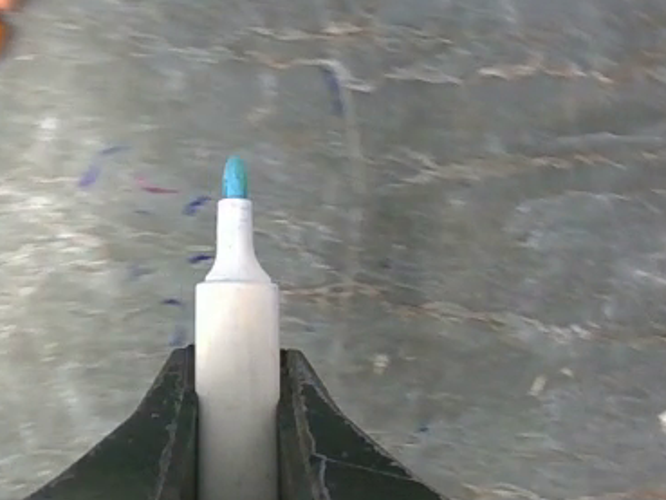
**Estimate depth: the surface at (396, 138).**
18.6 centimetres

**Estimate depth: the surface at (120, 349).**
19.8 centimetres

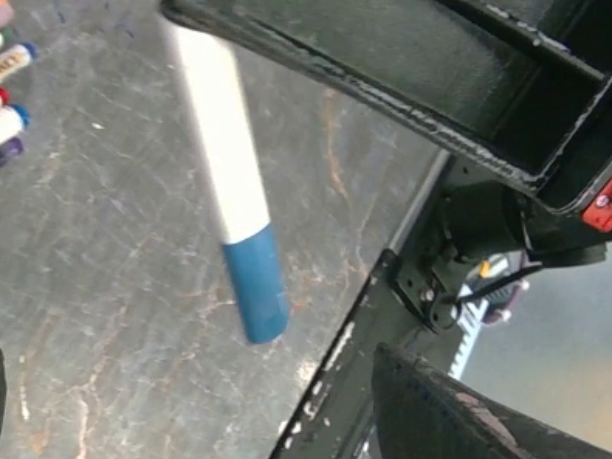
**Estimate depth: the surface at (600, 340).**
78.2 centimetres

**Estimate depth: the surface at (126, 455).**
35.8 centimetres

